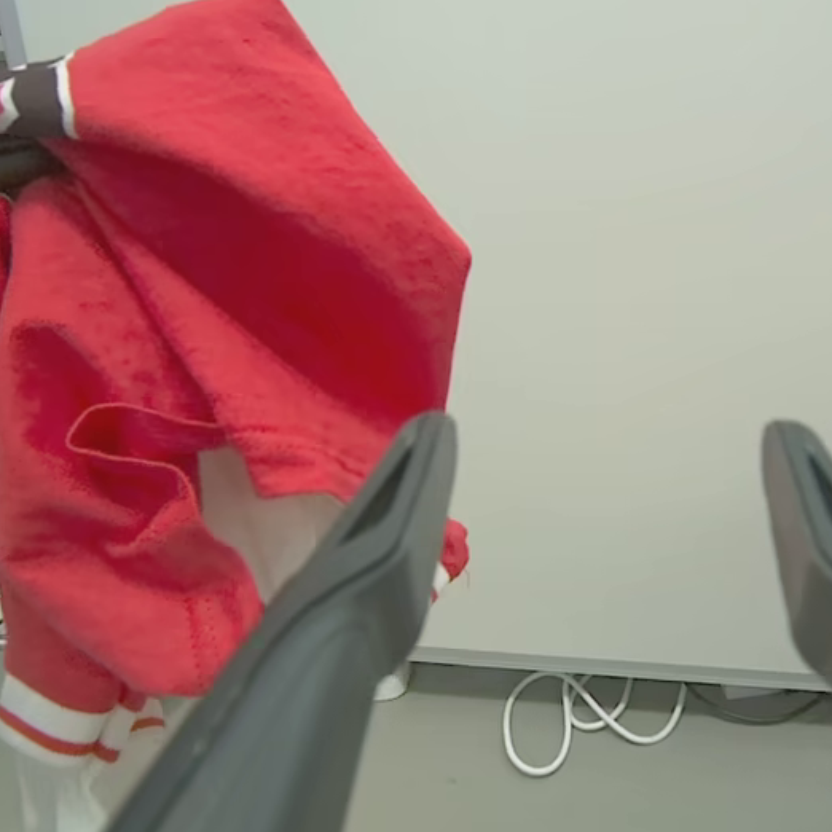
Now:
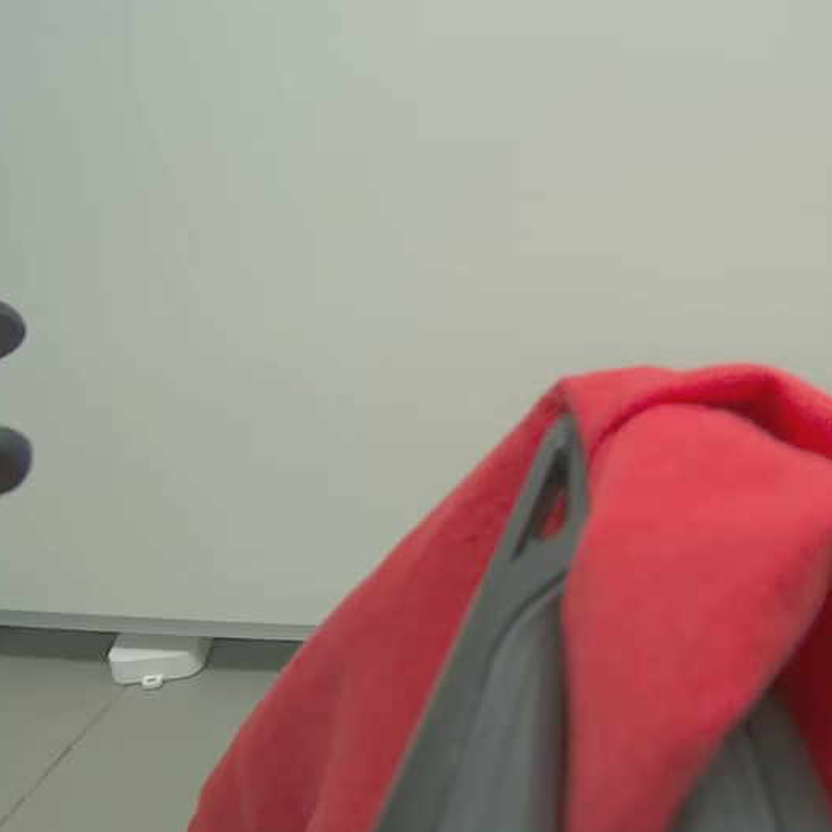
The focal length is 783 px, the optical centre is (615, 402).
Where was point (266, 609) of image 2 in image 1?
[464, 637]
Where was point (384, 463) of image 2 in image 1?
[577, 499]
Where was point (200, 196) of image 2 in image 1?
hidden
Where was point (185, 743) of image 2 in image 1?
[393, 760]
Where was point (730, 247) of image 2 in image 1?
out of view
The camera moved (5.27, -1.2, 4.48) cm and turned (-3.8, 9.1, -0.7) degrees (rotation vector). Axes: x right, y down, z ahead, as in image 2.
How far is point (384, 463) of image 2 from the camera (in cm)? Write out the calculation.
In image 1: (577, 499)
Lens distortion: small
Without the rotation = (577, 499) rotated by (3.8, -9.1, 0.7) degrees = (450, 447)
Disparity in x = 450 - 384 = 66 px
Pixels from centre = 450 - 615 = -165 px
Depth = (focal length * move right - pixels from centre * move ahead) / disparity = (783 * 5.27 - (-165) * 4.48) / 66 = (4126.41 - (-739.2)) / 66 = 4865.61 / 66 = 73.7 cm
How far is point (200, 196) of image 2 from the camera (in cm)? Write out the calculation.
In image 1: hidden, so can't triangulate
Estimated depth: about 64.3 cm
